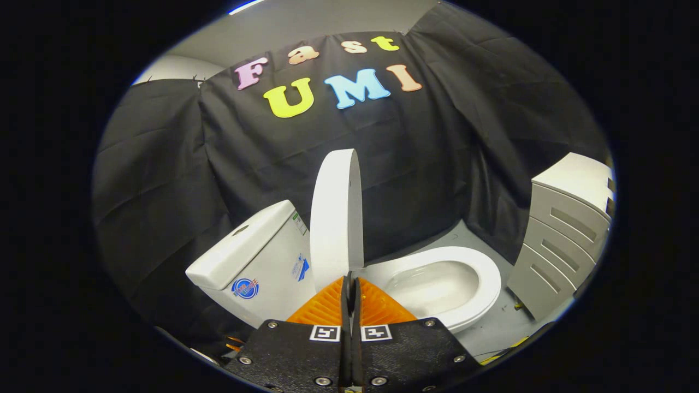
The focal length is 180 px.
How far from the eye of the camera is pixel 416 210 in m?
1.196

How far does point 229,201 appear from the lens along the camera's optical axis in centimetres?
95.3

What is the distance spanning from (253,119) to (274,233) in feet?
3.258

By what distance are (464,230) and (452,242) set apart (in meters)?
0.171

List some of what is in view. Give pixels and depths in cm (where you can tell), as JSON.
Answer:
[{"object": "seat ring", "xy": [478, 268]}, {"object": "white drawer cabinet", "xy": [562, 251]}, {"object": "bare bowl", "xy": [434, 287]}, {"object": "cistern", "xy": [246, 256], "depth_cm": 25.7}, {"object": "grey floor", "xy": [491, 333]}]

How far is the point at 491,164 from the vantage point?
0.843 metres

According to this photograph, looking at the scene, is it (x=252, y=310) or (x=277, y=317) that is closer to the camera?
(x=252, y=310)

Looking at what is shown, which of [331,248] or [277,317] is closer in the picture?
[331,248]

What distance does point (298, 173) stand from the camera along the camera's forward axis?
102.9 centimetres

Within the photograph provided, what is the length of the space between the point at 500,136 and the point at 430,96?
2.060 feet

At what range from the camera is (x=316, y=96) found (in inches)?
36.62

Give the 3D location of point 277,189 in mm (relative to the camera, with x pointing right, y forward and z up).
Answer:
(-485, 1027, 101)

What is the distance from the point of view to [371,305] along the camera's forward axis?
96 mm

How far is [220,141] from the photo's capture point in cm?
86.9

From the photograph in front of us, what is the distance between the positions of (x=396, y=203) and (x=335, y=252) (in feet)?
3.497

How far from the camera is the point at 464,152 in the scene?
3.471ft

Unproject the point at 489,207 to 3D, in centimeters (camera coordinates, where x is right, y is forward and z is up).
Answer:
(88.4, 94.4, -2.4)

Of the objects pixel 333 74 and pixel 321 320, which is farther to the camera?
pixel 333 74
